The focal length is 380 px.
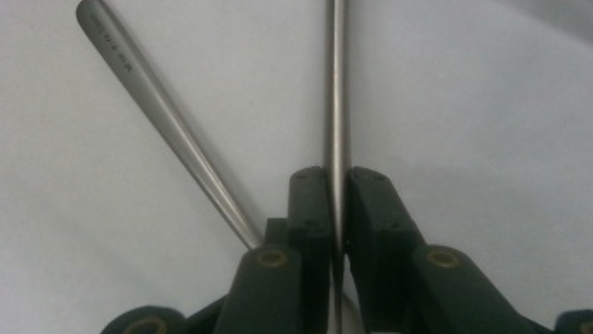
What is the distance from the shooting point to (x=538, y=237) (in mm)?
107

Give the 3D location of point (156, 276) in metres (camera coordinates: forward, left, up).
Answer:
(0.131, 0.048, -0.038)

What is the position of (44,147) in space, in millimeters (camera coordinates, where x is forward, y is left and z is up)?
(145, 97, 7)

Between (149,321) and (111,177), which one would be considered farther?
(111,177)

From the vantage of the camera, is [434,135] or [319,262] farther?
[434,135]

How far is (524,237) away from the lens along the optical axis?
0.354ft

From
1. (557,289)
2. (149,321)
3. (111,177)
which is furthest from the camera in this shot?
(111,177)

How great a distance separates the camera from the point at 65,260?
139 millimetres

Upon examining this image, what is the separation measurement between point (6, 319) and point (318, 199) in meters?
0.136

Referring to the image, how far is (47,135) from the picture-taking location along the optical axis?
14.5 centimetres

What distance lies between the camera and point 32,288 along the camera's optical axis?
5.52 inches

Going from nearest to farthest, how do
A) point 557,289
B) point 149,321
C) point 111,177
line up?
point 149,321 < point 557,289 < point 111,177

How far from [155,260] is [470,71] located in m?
0.121

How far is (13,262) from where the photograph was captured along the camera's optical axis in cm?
14.3

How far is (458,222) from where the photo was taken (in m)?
0.112

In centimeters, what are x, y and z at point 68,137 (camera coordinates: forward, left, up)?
(14.3, 8.6, 1.1)

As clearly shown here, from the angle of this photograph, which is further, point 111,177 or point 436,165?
point 111,177

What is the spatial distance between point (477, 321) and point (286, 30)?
0.108 meters

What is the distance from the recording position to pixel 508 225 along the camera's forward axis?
0.358 feet

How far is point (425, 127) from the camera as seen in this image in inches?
4.60

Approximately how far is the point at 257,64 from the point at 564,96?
96 mm

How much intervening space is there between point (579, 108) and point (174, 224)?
13.3cm

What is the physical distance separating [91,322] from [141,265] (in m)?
0.028
